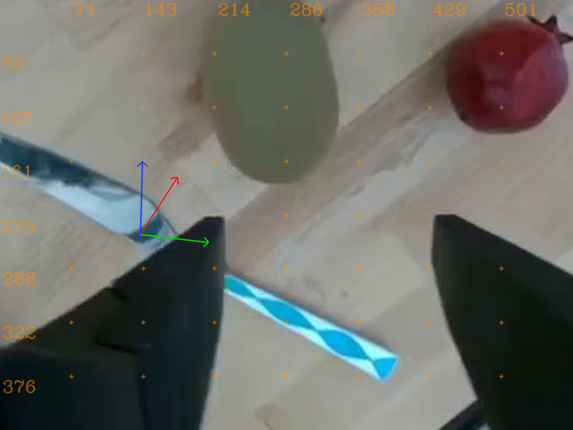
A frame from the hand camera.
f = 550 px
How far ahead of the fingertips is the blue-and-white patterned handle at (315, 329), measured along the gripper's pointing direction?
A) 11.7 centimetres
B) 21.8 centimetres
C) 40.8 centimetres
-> A
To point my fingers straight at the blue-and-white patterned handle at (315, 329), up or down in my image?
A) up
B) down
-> B
